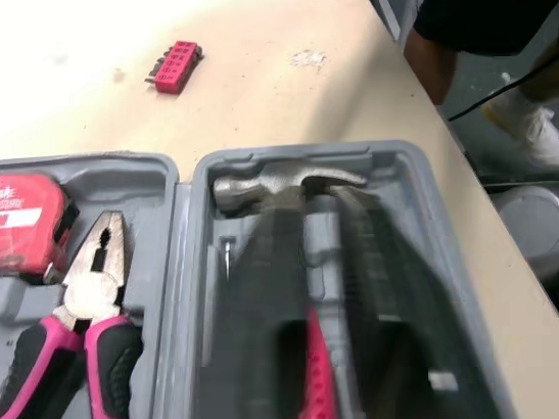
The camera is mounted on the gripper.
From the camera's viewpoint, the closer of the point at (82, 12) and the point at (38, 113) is the point at (38, 113).
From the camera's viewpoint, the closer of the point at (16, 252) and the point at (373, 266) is the point at (373, 266).
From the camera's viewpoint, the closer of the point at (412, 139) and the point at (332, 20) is the point at (412, 139).
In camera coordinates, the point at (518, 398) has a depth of 15.9 cm.
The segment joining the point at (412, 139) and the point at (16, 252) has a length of 21.4 cm.
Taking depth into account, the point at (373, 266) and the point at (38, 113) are 27.1 cm apart.
